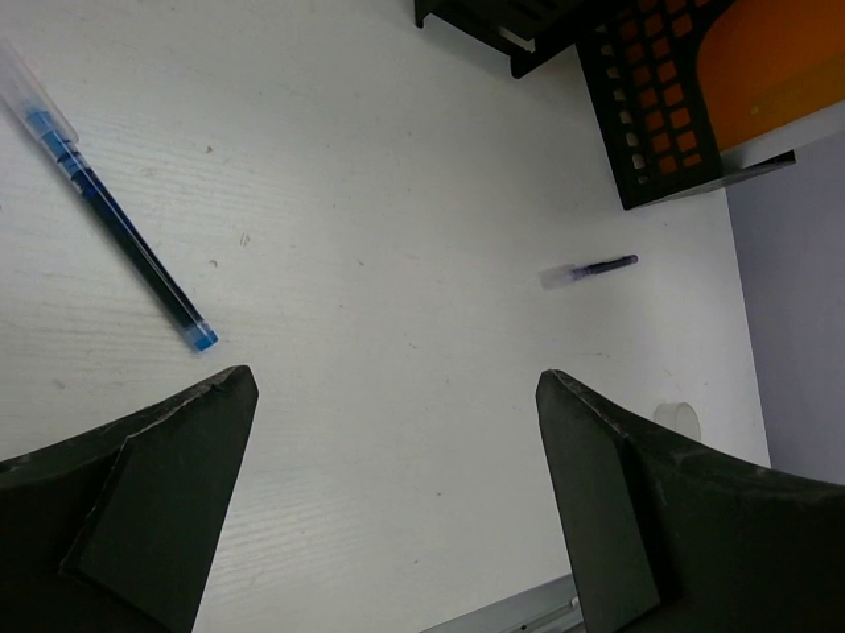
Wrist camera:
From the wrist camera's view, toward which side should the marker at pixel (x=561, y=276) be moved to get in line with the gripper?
left
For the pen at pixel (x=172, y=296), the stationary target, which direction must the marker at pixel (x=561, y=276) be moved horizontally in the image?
left
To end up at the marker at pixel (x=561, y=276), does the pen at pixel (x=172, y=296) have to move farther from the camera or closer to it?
farther
